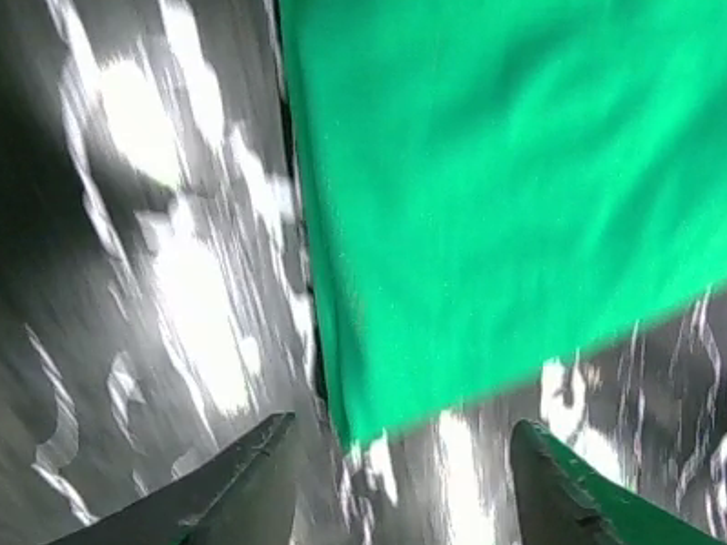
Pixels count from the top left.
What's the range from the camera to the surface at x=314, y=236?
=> 221 mm.
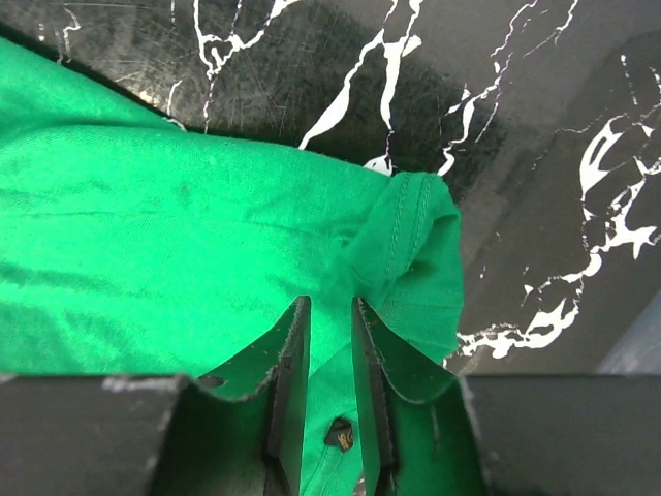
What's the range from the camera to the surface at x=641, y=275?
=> 174 mm.
